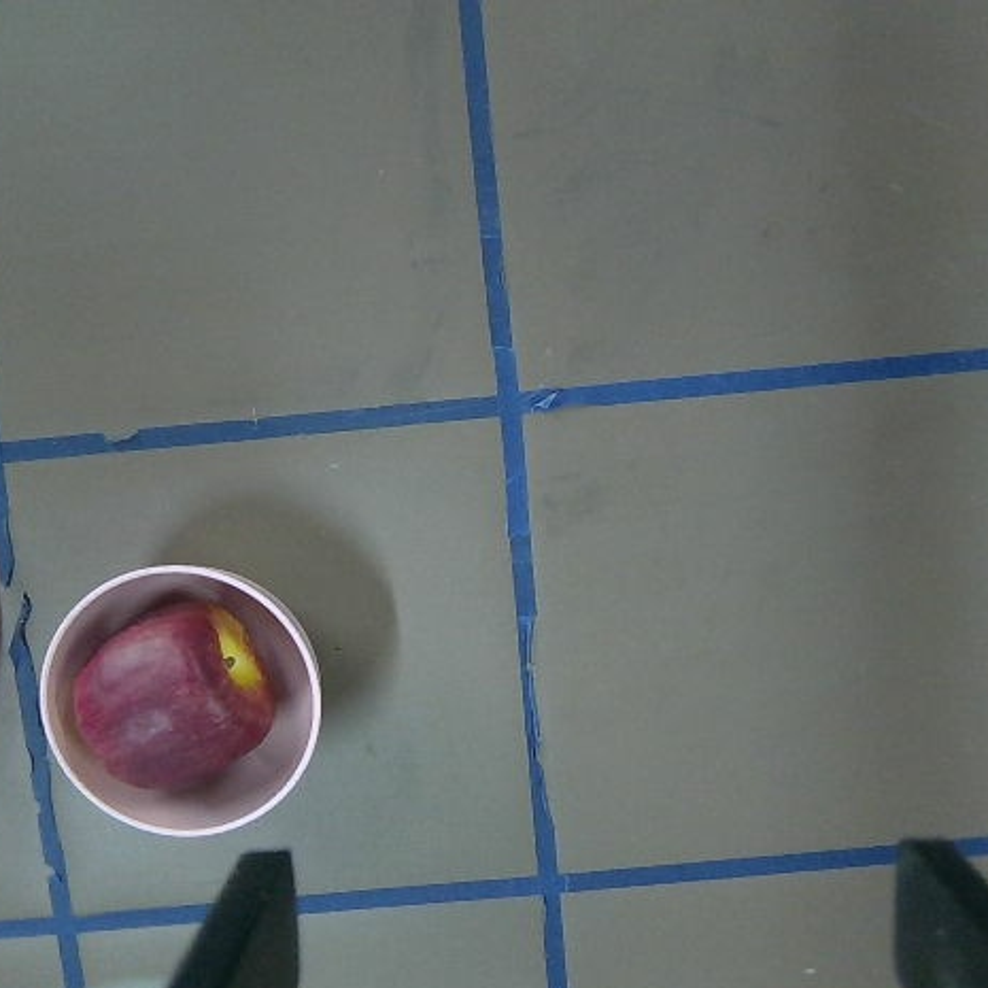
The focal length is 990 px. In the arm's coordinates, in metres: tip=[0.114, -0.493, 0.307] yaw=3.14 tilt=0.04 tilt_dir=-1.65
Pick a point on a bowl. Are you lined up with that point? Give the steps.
Bowl: at (302, 748)
Where the gripper would land: (546, 594)
Gap right in the picture ≈ -0.110 m
Gap up in the picture ≈ -0.062 m
Picture right, in the arm's axes = (cos(yaw), sin(yaw)) = (cos(3.14), sin(3.14)) = (-1.000, 0.002)
Picture up, in the arm's axes = (-sin(yaw), cos(yaw)) = (-0.002, -1.000)
Move = gap right × picture right + gap up × picture up = -0.110 × (-1.000, 0.002) + (-0.062) × (-0.002, -1.000) = (0.110, 0.062) m
Target = tip + move = (0.114, -0.493) + (0.110, 0.062) = (0.224, -0.431) m
Length of the move = √(0.110² + 0.062²) = 0.126 m
Lined up (within 0.02 m)? 0.126 ≥ 0.02, so no
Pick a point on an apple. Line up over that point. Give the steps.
Apple: at (175, 697)
Where the gripper would land: (546, 594)
Gap right in the picture ≈ -0.154 m
Gap up in the picture ≈ -0.030 m
Picture right, in the arm's axes = (cos(yaw), sin(yaw)) = (cos(3.14), sin(3.14)) = (-1.000, 0.002)
Picture up, in the arm's axes = (-sin(yaw), cos(yaw)) = (-0.002, -1.000)
Move = gap right × picture right + gap up × picture up = -0.154 × (-1.000, 0.002) + (-0.030) × (-0.002, -1.000) = (0.154, 0.030) m
Target = tip + move = (0.114, -0.493) + (0.154, 0.030) = (0.268, -0.463) m
Length of the move = √(0.154² + 0.030²) = 0.157 m
Lined up to begin with (within 0.02 m)? 0.157 ≥ 0.02, so no
